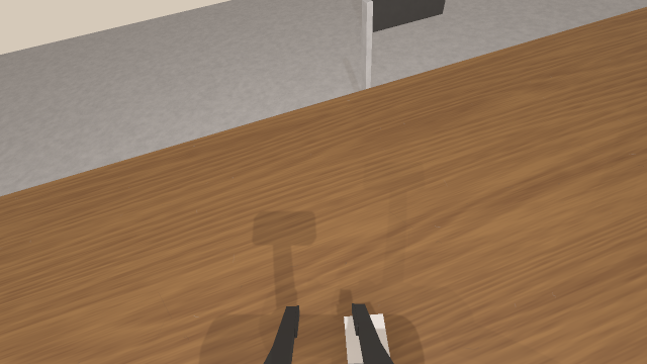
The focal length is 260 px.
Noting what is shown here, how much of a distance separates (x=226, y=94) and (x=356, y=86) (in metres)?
1.040

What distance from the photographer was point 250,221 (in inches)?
9.80

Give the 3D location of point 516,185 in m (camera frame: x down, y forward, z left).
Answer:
(0.003, 0.241, -0.177)

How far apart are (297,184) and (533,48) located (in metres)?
0.403

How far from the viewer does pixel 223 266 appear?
0.734ft

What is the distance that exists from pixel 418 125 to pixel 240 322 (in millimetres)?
266

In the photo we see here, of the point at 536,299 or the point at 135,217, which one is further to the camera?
the point at 135,217

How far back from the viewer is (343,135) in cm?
31.0

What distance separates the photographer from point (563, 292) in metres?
0.183

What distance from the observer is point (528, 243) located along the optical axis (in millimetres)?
207

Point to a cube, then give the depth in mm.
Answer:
(354, 342), 157 mm

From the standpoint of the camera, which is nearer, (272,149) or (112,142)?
(272,149)

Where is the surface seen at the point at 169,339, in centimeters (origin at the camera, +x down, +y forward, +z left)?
(11.6, 19.3, 11.3)

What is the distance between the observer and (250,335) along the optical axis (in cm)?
18.8

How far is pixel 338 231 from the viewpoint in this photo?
9.15 inches

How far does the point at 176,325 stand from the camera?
198 millimetres

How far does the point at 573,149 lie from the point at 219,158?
37.4 centimetres

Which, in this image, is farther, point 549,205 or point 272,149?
point 272,149
